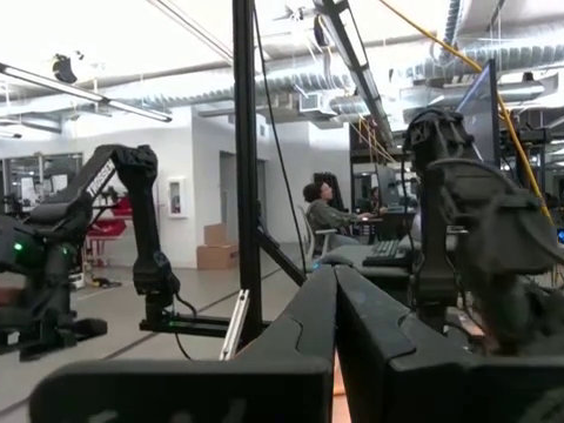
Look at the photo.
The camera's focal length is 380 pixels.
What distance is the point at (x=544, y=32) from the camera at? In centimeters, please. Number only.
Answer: 350.6
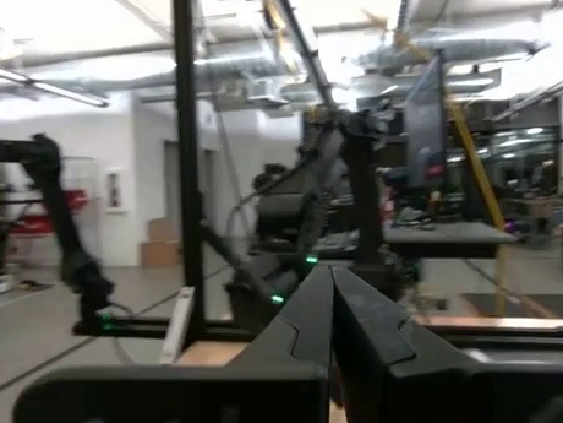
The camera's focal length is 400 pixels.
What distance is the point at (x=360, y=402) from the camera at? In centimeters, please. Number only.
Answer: 8.0
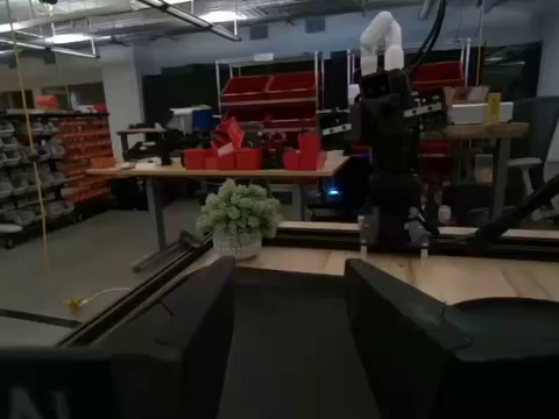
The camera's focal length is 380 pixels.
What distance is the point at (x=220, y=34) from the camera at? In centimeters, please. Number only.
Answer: 519.4
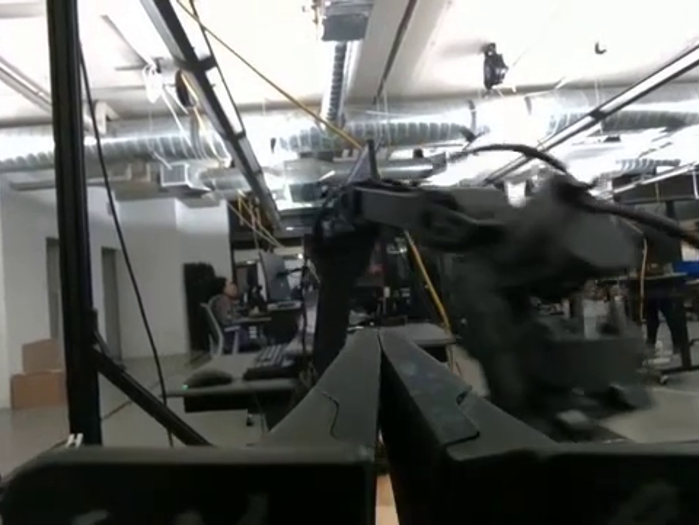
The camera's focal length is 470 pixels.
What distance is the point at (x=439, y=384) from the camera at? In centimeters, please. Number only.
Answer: 7.6
